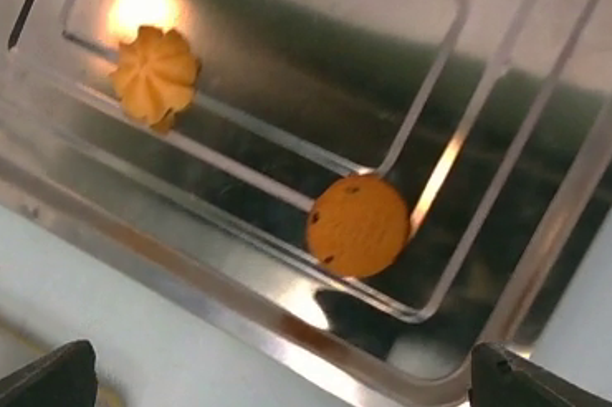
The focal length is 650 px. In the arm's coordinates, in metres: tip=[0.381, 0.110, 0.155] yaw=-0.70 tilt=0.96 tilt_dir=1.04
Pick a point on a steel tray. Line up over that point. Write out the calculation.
Steel tray: at (482, 42)
Where the gripper would land: (355, 337)
Gap right in the picture ≈ 0.054 m
Gap up in the picture ≈ 0.122 m
Picture right, in the arm's axes = (cos(yaw), sin(yaw)) = (cos(-0.70), sin(-0.70)) = (0.765, -0.644)
Picture up, in the arm's axes = (-sin(yaw), cos(yaw)) = (0.644, 0.765)
Move = gap right × picture right + gap up × picture up = 0.054 × (0.765, -0.644) + 0.122 × (0.644, 0.765) = (0.120, 0.059) m
New position = tip + move = (0.381, 0.110) + (0.120, 0.059) = (0.501, 0.169) m
Length of the move = √(0.120² + 0.059²) = 0.134 m
Lined up to begin with (within 0.02 m)? 0.134 ≥ 0.02, so no
